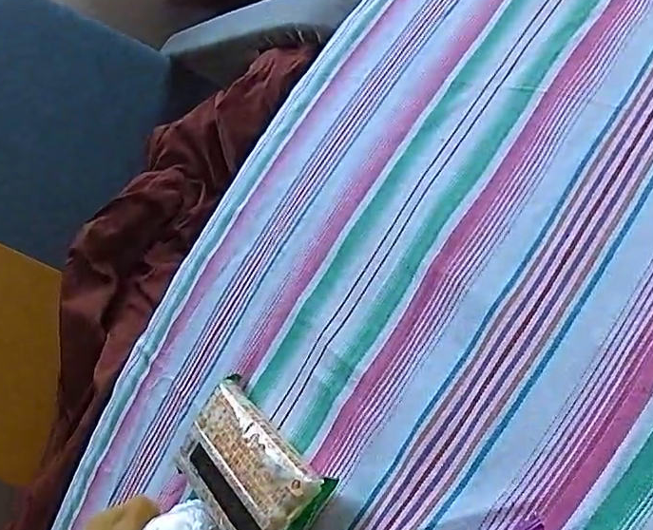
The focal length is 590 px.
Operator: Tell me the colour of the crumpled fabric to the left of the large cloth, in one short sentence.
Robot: It is reddish brown.
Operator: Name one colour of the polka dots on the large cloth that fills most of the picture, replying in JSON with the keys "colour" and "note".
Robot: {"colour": null, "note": "The large cloth has stripes, not polka dots."}
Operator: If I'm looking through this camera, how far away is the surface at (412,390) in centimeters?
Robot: 21.4
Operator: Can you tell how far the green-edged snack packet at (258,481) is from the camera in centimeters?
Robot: 22.4
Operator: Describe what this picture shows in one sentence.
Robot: A shiny packet with green edges lies on a multicoloured striped cloth, with a crumpled reddish-brown fabric beside it and a dark blue surface in the upper left.
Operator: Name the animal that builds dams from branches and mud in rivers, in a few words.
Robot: The beaver
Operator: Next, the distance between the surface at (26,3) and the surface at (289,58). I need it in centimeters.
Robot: 54.3
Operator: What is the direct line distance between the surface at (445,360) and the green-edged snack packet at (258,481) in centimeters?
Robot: 9.0
